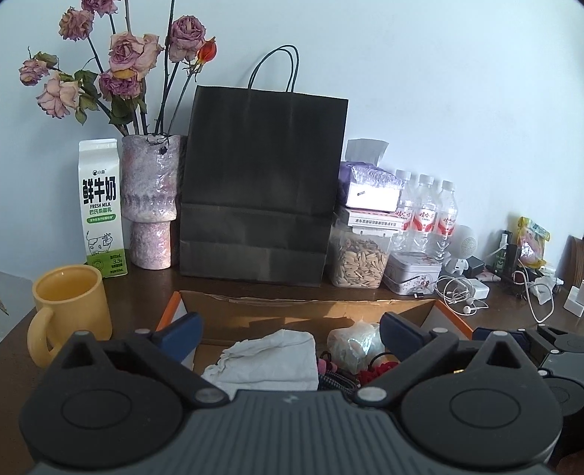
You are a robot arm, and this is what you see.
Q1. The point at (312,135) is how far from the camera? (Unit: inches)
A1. 16.6 in

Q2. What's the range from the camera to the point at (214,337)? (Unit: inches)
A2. 12.0 in

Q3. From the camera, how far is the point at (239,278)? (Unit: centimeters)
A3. 47.5 cm

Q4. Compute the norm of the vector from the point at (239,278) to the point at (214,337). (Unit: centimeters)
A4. 17.7 cm

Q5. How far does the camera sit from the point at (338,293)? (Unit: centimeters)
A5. 47.8 cm

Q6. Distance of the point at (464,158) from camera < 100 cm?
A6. yes

